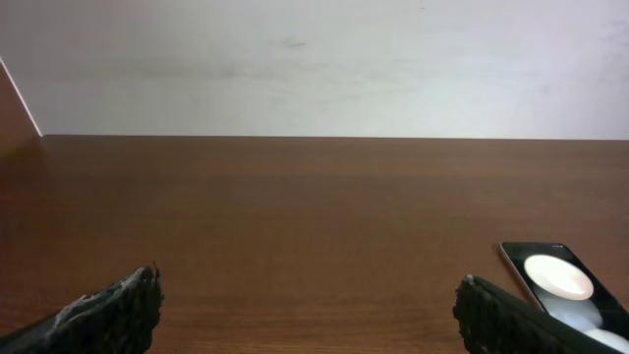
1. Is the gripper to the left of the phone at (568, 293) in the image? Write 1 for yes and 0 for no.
1
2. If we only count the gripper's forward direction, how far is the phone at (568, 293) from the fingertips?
Approx. 5.8 inches.
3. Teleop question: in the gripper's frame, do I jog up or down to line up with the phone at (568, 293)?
Down.
